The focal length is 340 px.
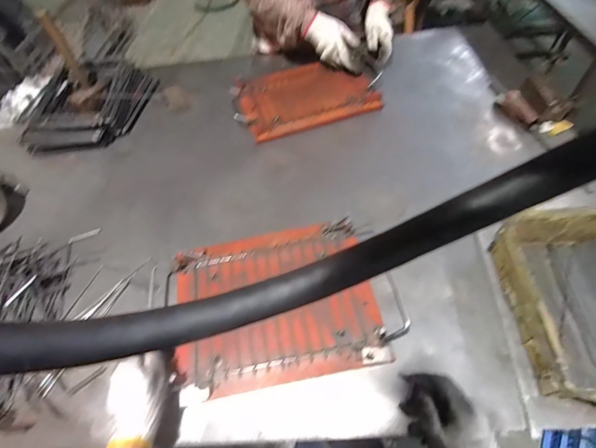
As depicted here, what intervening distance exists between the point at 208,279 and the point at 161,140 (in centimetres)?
39.8

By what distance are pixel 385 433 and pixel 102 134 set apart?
806 millimetres

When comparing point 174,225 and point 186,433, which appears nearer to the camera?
point 186,433

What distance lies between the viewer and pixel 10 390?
496 millimetres

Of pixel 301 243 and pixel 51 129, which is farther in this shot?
pixel 51 129

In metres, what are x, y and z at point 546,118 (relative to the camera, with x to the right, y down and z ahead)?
(0.495, -0.210, 0.684)

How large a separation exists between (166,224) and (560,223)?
641 mm

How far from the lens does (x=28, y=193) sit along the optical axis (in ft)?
2.366

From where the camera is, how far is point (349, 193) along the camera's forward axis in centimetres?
65.7

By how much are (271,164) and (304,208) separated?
0.422 ft

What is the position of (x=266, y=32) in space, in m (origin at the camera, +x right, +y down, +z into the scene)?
(-0.088, -0.532, 0.953)

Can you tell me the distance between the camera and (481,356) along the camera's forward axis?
469 millimetres

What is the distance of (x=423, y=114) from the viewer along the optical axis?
734mm

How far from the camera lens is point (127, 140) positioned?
0.814 meters

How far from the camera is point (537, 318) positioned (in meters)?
0.428

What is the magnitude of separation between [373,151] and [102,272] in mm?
560

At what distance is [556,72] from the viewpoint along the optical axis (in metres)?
1.730

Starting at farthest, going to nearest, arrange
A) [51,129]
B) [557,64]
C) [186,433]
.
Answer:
[557,64], [51,129], [186,433]

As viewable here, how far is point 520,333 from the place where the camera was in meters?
0.470

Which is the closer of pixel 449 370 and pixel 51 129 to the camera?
pixel 449 370

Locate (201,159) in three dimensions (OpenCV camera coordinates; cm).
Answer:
(-20.2, -13.5, 72.1)

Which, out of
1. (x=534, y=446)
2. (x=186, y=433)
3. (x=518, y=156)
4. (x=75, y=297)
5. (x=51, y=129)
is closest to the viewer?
(x=186, y=433)

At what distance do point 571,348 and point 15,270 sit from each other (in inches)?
34.48
